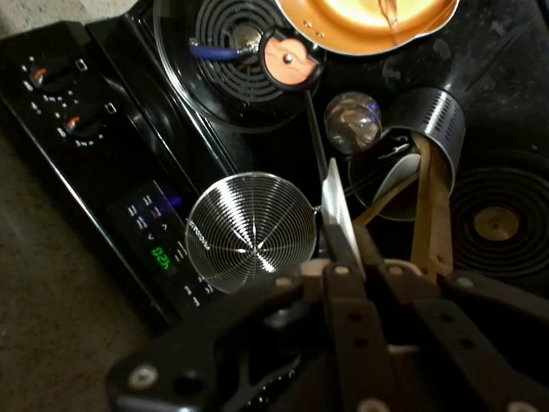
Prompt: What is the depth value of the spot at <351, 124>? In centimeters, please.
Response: 42.9 centimeters, roughly.

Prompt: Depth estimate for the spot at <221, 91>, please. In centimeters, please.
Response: About 72.9 centimeters from the camera.

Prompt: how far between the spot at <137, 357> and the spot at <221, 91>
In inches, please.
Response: Estimated: 26.9 inches.

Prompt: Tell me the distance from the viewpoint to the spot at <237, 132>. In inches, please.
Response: That's 30.0 inches.

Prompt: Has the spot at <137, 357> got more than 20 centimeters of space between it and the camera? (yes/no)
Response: No

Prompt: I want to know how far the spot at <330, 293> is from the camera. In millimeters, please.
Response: Estimated at 111 millimeters.

